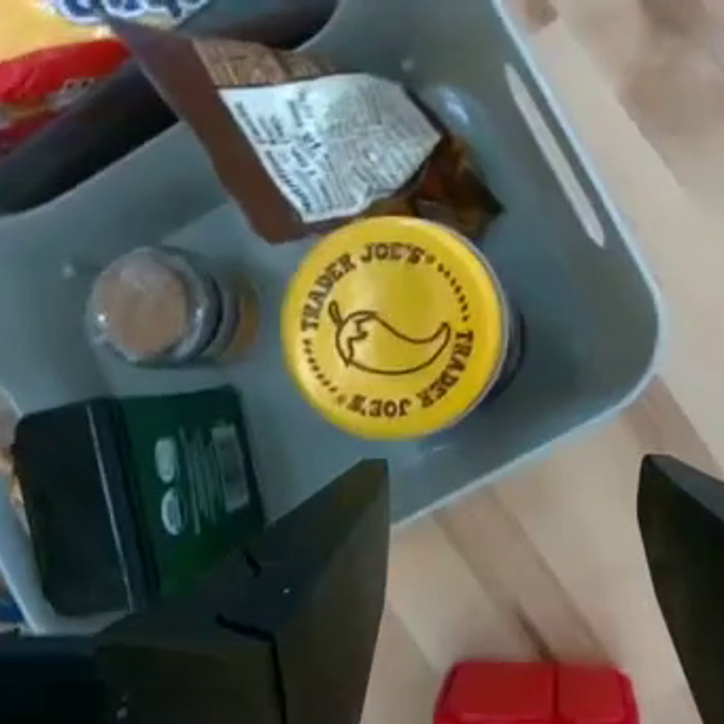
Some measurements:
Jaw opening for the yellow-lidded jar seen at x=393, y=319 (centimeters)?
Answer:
5.0
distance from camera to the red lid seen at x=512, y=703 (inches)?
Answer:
8.7
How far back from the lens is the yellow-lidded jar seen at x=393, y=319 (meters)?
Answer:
0.148
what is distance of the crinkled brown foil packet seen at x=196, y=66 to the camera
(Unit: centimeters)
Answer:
16.4
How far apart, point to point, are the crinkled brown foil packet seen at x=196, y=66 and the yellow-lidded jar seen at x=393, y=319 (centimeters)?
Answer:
8.1
